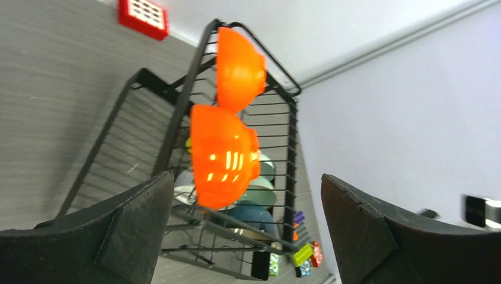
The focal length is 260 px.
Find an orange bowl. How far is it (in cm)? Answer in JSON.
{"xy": [240, 69], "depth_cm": 29.3}
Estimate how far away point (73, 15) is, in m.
0.445
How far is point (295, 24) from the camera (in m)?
0.697
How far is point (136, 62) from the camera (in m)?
0.518
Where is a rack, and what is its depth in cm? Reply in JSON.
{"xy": [197, 224], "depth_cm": 23.5}
